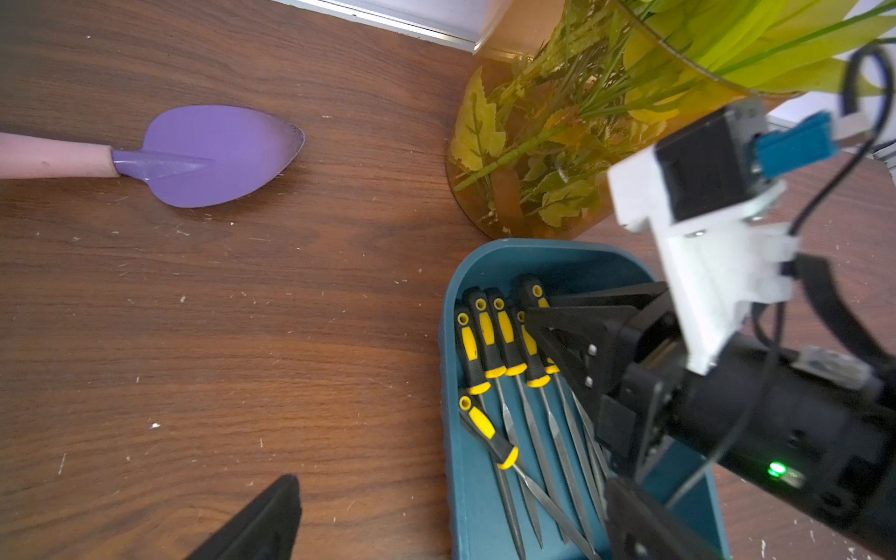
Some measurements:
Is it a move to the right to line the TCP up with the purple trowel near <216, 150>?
no
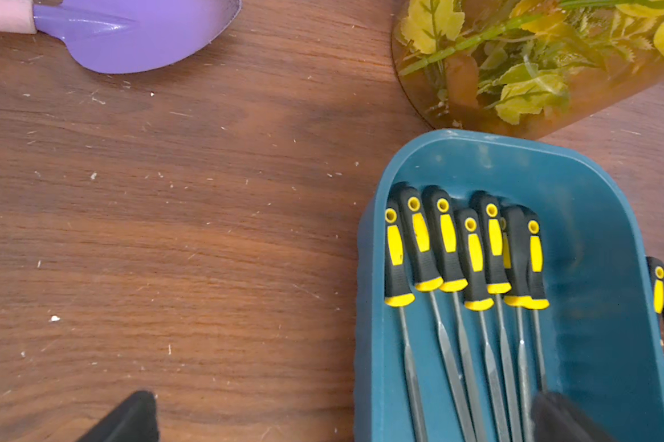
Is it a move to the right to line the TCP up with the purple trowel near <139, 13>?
no
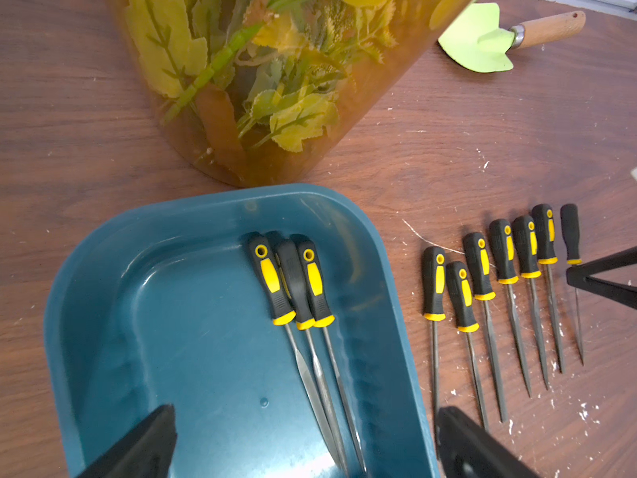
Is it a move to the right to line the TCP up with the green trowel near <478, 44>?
yes
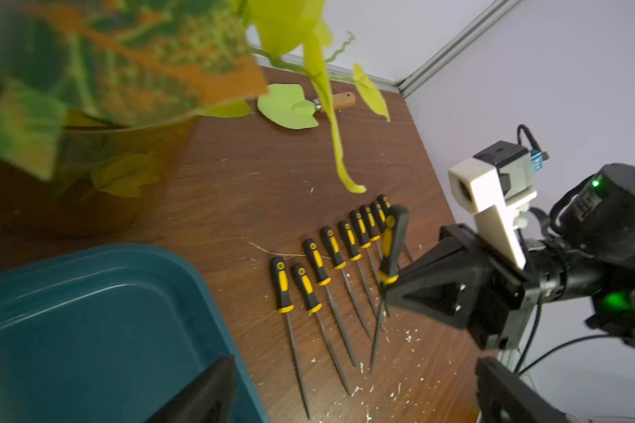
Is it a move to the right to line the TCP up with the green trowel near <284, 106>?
no
